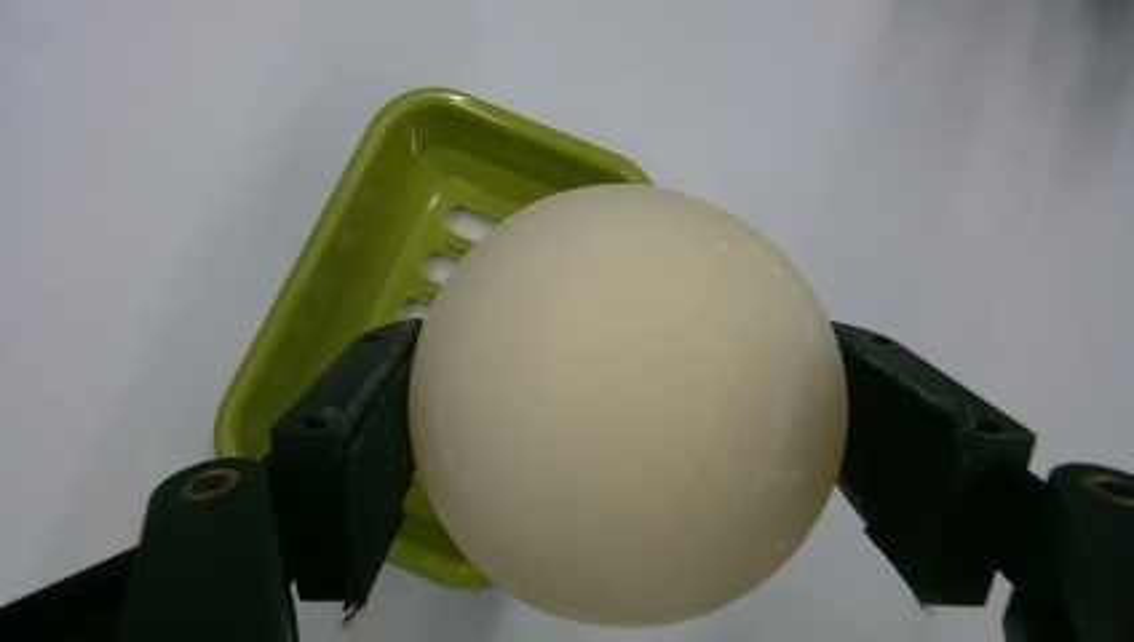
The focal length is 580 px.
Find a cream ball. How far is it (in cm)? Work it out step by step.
Location: (627, 383)
Opposite edges: (410, 405), (846, 405)
Size in pixels = 846 - 410 = 436 px
True size ≈ 6.2 cm
Distance from the camera = focal length · true size / size in pixels = 580 · 6.2 / 436 = 8.2 cm
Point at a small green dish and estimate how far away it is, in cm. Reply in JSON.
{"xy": [456, 159], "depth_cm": 19.4}
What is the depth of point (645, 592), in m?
0.075
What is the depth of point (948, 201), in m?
0.218
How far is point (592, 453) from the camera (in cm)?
7.5
